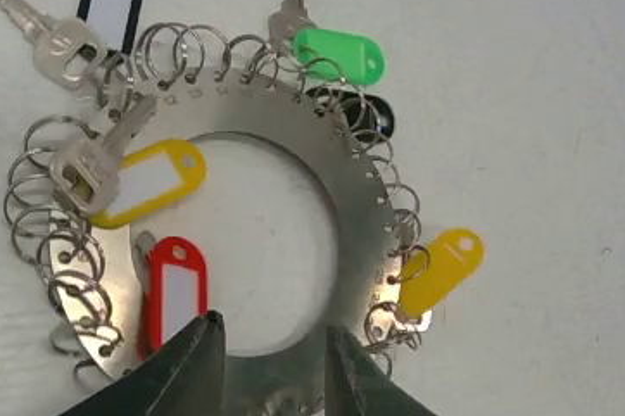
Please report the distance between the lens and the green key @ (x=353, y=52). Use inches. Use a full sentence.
The estimated depth of the green key @ (x=353, y=52) from the camera is 12.1 in.

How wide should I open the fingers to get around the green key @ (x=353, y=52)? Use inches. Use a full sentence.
The span of the green key @ (x=353, y=52) from edge to edge is 0.8 in.

